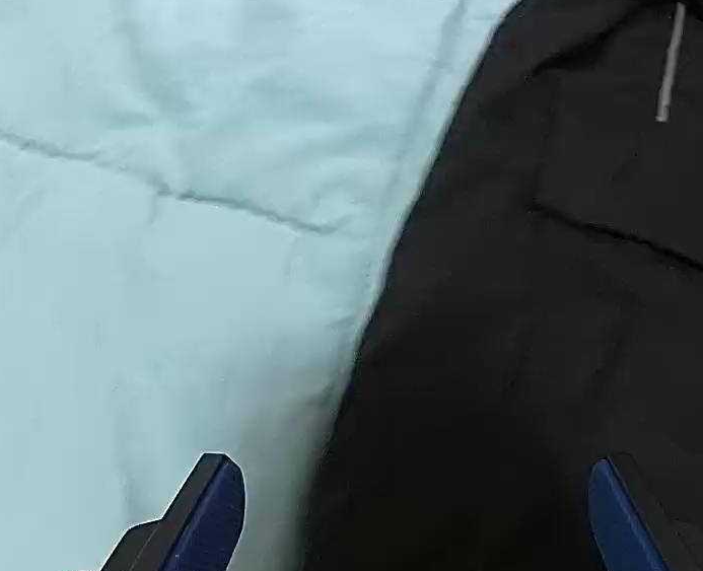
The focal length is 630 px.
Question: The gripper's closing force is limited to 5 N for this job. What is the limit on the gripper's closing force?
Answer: The gripper's closing force is limited to 5 N.

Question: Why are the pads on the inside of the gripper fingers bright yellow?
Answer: The pads on the gripper fingers are blue, not yellow.

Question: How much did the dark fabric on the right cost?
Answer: Can't tell from the photo

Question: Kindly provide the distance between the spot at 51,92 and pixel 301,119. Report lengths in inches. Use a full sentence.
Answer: The real-world distance between the spot at 51,92 and pixel 301,119 is approximately 5.2 inches.

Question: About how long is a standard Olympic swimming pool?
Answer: 50 metres

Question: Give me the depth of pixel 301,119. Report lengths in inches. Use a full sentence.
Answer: In this image, the depth of pixel 301,119 is roughly 10.0 inches.

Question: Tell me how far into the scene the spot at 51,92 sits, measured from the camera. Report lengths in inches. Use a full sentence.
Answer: The z-distance from the camera to the spot at 51,92 is 10.8 inches.

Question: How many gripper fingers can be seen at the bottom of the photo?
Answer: Two

